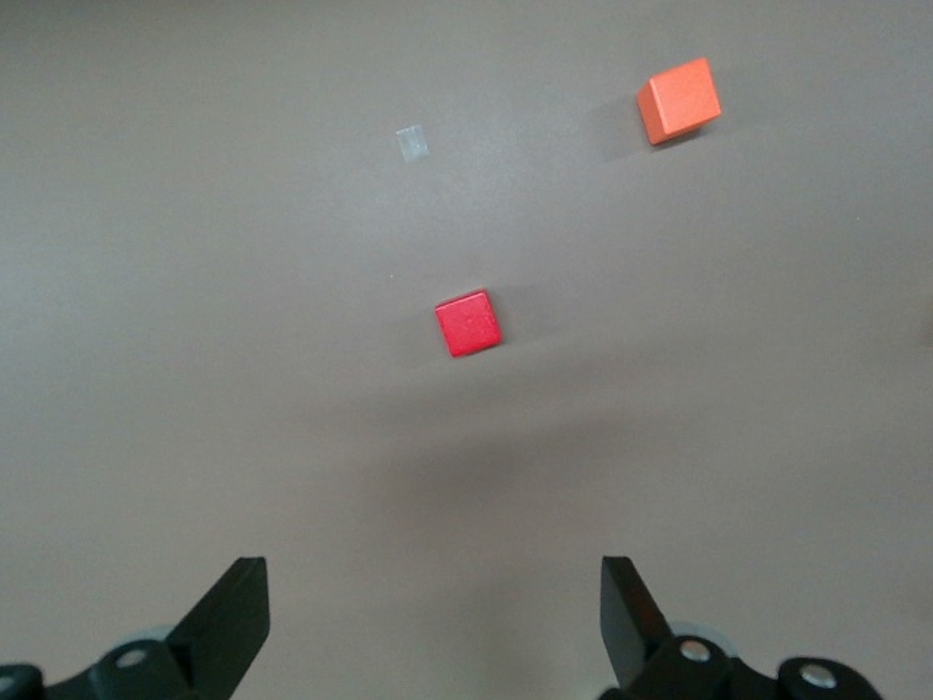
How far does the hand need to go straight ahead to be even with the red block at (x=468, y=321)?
36.0 cm.
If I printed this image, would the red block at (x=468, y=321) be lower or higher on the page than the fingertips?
Higher.
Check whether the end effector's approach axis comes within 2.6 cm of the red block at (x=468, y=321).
Nope.
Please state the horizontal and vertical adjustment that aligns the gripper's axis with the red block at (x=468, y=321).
Right 0.7 cm / up 6.3 cm.
